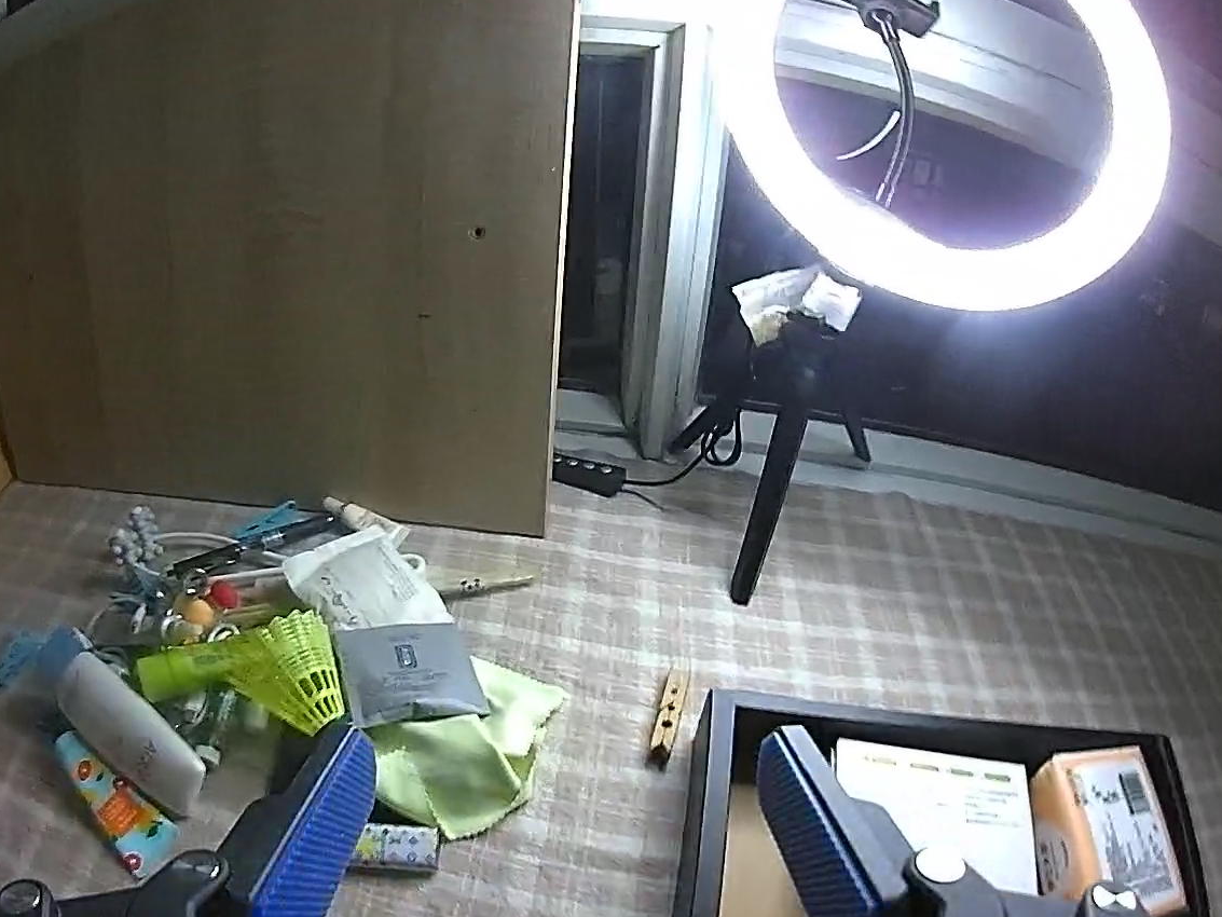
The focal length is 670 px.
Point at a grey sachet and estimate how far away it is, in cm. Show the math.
Position in the image: (408, 671)
Edge pixels: (342, 681), (471, 664)
Apparent size = √((471 − 342)² + (681 − 664)²) = 130 px
True size ≈ 7.2 cm
Depth = focal length × true size / apparent size = 670 × 7.2 / 130 = 37.1 cm
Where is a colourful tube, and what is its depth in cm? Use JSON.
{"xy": [117, 806], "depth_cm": 29.0}
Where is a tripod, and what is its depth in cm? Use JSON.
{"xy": [773, 481], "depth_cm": 40.8}
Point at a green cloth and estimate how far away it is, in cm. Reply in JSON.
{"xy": [478, 747], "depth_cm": 32.0}
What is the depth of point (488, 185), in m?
0.343
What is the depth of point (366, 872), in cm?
29.2
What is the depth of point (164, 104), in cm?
32.0
